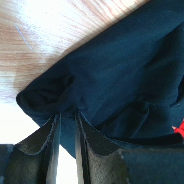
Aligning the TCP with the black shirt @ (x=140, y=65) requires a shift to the right.
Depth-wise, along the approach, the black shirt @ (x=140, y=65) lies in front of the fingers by 5.9 cm.
